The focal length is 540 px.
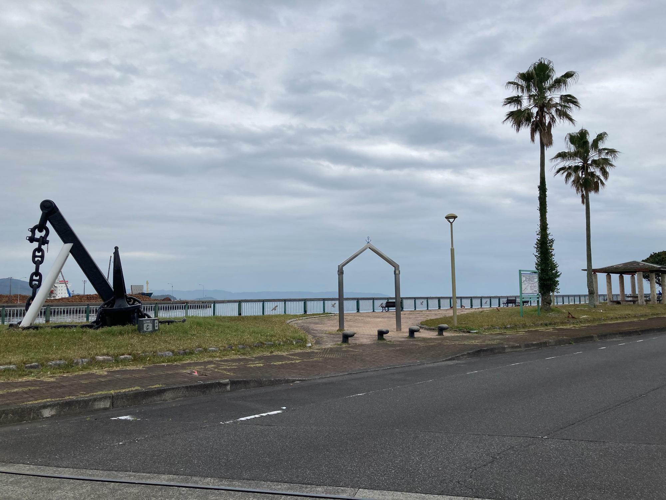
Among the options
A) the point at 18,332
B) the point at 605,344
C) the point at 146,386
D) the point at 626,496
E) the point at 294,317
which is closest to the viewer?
the point at 626,496

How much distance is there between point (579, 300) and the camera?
56.1 m

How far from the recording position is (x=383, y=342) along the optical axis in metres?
17.4

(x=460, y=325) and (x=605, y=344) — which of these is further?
(x=460, y=325)

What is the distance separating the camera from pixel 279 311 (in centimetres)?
3253

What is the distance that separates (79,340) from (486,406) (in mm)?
10060

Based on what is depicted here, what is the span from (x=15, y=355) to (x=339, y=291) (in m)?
12.7

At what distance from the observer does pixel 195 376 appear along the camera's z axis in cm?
1020

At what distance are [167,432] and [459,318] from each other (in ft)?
73.3

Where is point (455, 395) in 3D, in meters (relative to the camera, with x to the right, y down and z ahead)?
(2.00, 2.38, 8.91)

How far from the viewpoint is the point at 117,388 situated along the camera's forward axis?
8.77 metres

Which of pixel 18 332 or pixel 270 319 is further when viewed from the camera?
pixel 270 319

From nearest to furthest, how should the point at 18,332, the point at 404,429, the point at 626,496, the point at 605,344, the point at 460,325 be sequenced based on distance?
the point at 626,496, the point at 404,429, the point at 18,332, the point at 605,344, the point at 460,325

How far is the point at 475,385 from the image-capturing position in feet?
32.8

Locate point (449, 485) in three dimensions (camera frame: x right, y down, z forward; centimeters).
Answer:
(98, 197, 456)

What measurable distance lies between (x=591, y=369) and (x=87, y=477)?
10.6 m

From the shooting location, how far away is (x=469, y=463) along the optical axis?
5117mm

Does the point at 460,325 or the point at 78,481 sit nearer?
the point at 78,481

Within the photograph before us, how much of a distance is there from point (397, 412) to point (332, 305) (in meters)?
29.5

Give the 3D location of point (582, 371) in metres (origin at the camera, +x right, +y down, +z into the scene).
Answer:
(5.29, 2.58, 11.55)

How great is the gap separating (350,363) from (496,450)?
7479 millimetres

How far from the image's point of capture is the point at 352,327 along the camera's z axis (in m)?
23.0

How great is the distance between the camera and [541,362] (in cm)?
1351
